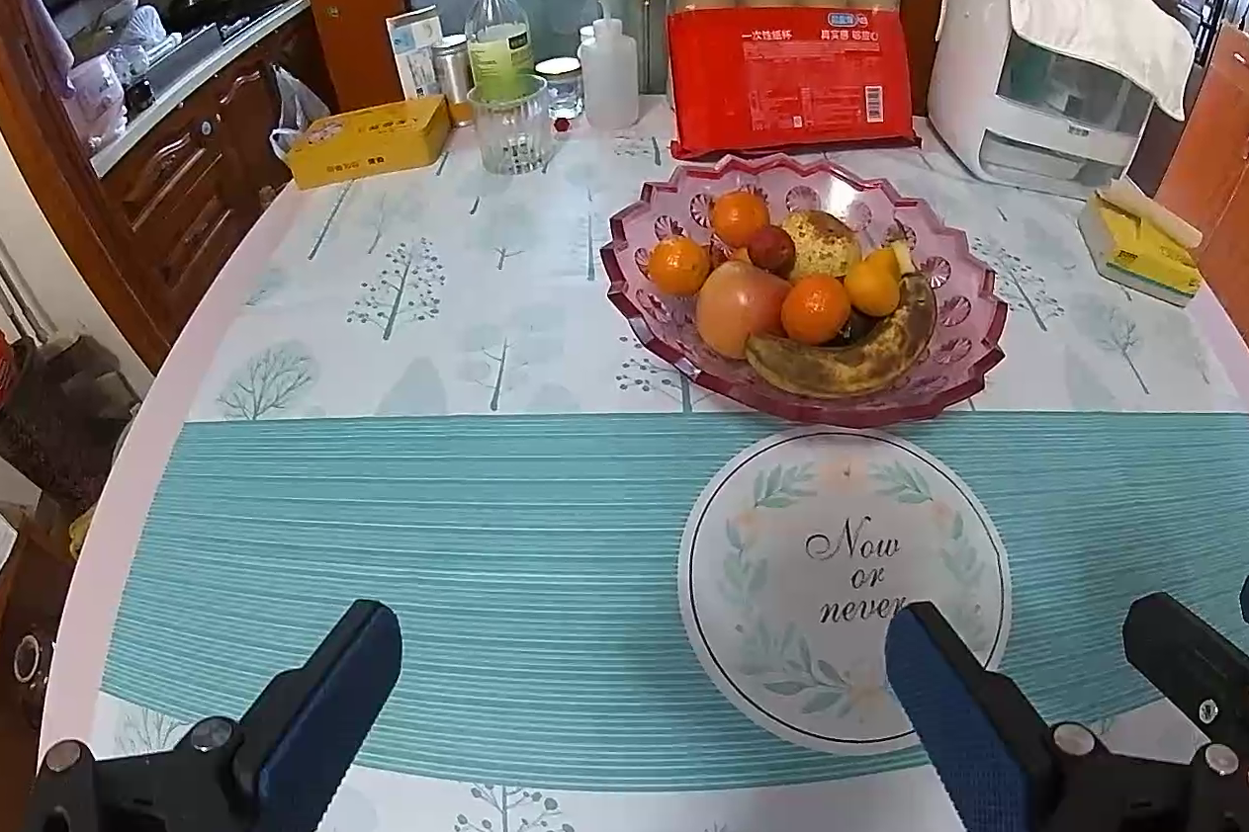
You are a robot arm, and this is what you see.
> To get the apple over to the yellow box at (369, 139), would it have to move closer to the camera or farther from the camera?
Farther.
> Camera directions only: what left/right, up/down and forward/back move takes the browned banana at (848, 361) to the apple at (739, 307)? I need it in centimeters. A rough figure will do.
7cm to the left / 3cm up / 2cm forward.
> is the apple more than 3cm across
Yes.
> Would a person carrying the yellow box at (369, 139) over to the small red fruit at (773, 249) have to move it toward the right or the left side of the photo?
Right.
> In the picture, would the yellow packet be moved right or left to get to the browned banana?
Left.
